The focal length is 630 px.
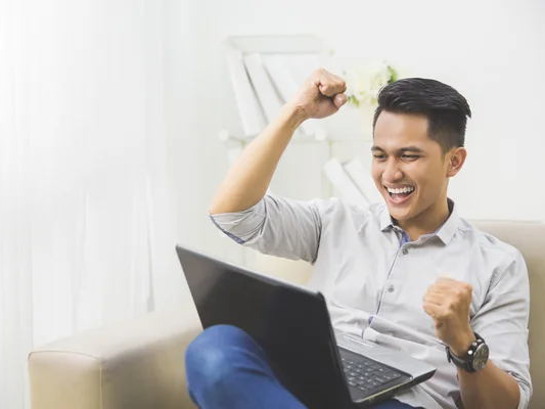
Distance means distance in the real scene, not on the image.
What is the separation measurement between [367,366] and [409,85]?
563 millimetres

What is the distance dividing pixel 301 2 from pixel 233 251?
89cm

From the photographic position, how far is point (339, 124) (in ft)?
6.99

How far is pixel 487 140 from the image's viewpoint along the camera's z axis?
199 centimetres

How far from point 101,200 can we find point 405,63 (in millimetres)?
1057

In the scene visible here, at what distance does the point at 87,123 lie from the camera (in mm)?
1582

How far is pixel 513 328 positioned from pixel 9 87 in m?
1.13

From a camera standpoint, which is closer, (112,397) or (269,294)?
(269,294)

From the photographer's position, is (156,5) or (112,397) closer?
(112,397)

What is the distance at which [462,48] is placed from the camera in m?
2.00

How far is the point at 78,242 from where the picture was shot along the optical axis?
1.55m

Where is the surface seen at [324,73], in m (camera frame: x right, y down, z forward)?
(0.11, -0.27, 1.28)

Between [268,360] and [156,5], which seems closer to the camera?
[268,360]

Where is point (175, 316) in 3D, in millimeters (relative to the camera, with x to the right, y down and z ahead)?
(-202, 232, 1315)

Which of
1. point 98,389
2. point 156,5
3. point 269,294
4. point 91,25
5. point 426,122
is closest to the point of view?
point 269,294

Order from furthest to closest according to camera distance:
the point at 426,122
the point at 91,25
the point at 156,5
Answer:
the point at 156,5 → the point at 91,25 → the point at 426,122

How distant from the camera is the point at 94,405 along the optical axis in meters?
1.03

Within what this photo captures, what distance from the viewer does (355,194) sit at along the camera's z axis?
1.99m

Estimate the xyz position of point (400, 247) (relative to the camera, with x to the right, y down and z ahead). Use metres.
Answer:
(0.26, 0.09, 1.29)

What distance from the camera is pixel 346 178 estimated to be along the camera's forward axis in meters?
2.02

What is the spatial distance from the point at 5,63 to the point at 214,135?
3.27 feet

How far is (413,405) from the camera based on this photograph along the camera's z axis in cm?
110

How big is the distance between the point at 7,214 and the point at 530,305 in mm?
1124
